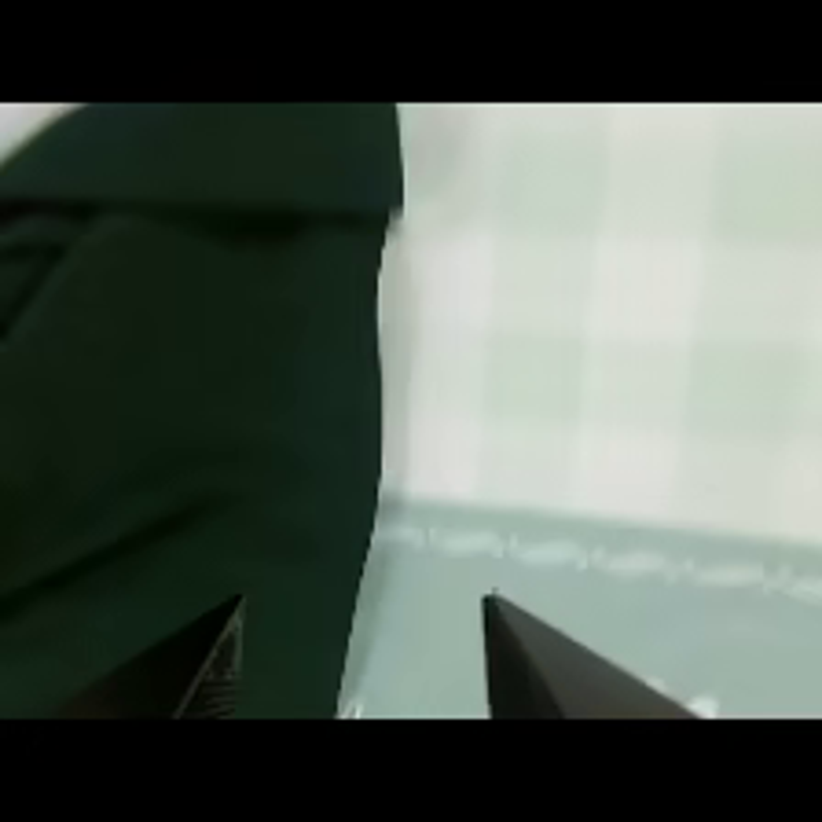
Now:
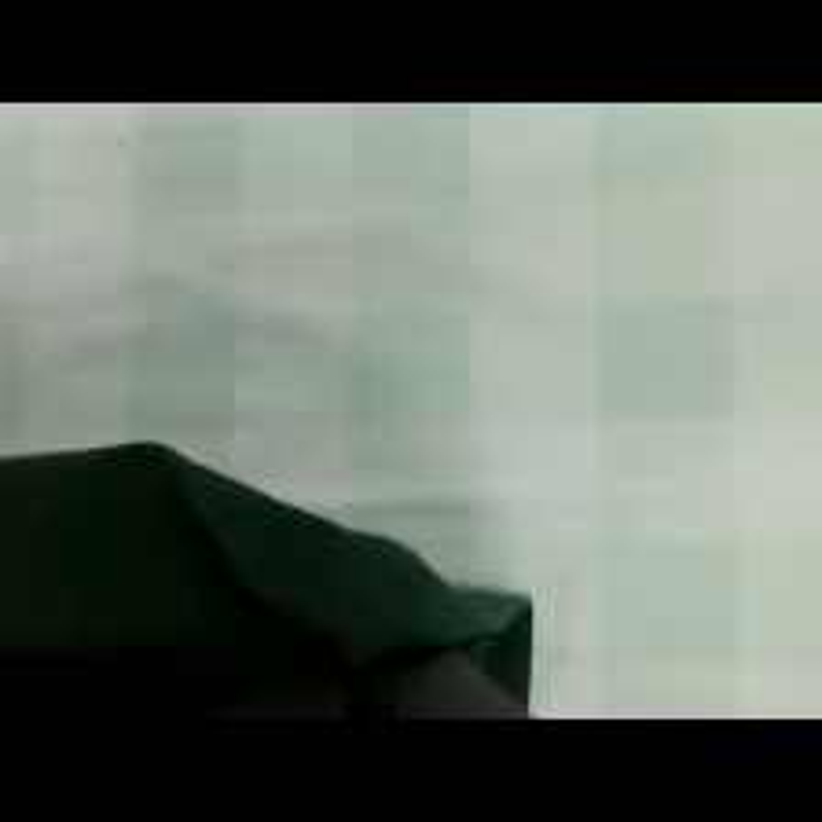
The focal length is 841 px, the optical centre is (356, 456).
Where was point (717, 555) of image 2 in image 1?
out of view
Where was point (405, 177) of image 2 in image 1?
out of view
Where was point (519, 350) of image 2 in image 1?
out of view
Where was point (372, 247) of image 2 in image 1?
out of view
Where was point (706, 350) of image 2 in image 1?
out of view
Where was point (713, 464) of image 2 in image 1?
out of view
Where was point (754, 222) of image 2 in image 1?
out of view
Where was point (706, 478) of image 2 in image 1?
out of view
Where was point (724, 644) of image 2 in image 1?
out of view
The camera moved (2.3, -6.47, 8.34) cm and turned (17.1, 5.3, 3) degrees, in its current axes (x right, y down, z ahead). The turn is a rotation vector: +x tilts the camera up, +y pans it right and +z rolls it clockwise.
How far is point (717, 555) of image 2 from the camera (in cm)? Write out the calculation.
Same point in image 1: out of view, so can't triangulate
Depth by eye ≈ 25.3 cm
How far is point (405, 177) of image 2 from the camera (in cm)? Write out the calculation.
Same point in image 1: out of view, so can't triangulate
Depth by eye ≈ 27.7 cm
